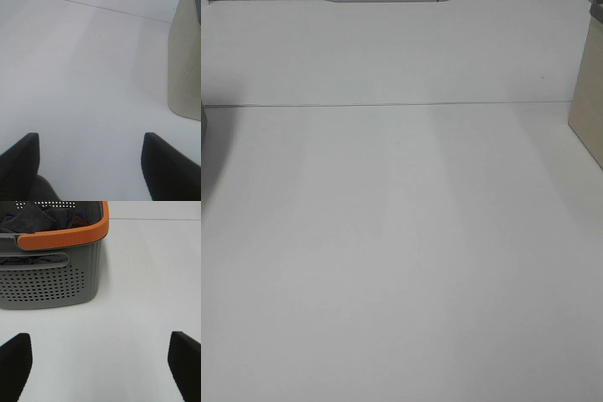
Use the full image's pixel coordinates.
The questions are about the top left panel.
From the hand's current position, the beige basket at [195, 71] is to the right.
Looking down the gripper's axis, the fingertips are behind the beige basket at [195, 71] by 227 mm.
